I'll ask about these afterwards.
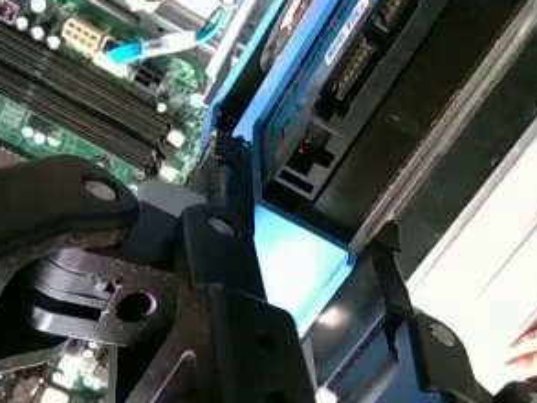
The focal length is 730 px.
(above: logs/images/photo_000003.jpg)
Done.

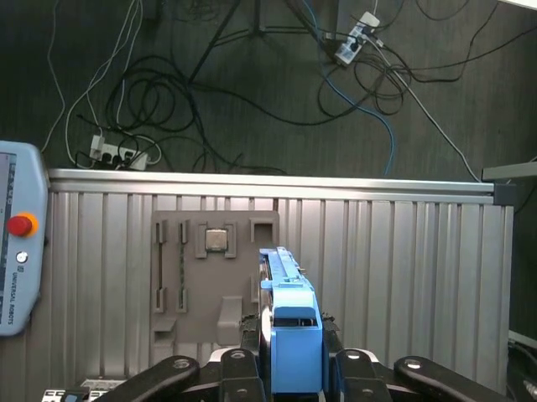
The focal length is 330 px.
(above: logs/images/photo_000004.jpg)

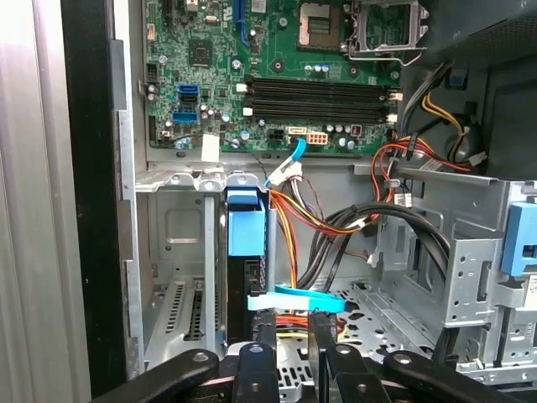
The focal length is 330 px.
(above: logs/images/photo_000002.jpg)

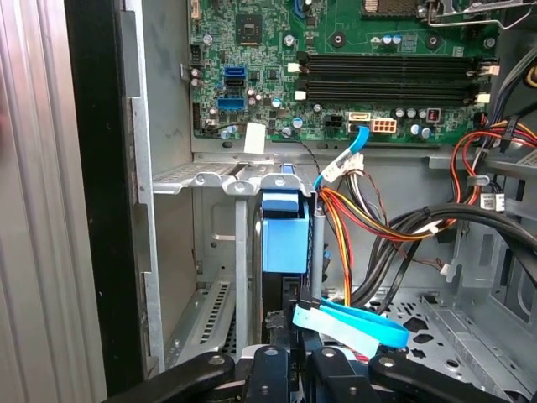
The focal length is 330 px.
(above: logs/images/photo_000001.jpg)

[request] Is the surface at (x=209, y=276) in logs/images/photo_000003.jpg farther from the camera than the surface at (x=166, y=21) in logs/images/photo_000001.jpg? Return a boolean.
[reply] False
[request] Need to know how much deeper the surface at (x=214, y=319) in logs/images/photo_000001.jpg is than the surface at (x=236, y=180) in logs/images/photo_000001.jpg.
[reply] 10.1 cm.
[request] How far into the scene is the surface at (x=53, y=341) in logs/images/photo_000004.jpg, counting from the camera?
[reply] 53.6 cm.
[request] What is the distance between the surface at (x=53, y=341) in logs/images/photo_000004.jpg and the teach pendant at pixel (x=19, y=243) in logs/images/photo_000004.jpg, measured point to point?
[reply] 17.2 cm.
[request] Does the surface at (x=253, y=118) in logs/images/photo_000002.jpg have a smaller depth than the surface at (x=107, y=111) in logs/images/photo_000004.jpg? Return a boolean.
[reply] True
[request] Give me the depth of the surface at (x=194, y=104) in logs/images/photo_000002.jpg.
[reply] 30.6 cm.
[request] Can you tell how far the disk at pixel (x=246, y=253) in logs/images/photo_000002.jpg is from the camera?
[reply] 19.4 cm.
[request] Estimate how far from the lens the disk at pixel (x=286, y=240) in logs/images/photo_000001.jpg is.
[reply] 15.7 cm.
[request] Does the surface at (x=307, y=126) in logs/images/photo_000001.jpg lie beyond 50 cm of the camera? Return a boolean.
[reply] False
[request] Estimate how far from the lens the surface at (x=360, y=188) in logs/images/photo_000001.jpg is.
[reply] 27.9 cm.
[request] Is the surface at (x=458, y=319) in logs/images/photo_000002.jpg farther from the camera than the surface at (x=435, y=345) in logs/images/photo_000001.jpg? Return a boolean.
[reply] False
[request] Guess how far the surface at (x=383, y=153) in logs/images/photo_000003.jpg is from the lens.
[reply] 15.2 cm.
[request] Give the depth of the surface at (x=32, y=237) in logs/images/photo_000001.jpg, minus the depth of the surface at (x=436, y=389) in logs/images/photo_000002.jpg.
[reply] 24.0 cm.
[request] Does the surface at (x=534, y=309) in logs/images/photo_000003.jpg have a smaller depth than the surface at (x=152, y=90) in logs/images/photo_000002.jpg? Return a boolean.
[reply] False
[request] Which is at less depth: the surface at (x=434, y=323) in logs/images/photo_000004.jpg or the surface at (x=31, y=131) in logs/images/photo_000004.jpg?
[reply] The surface at (x=434, y=323) in logs/images/photo_000004.jpg.
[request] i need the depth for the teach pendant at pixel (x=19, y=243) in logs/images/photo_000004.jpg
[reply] 49.6 cm.
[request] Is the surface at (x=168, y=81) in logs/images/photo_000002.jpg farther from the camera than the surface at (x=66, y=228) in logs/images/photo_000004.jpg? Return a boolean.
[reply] False
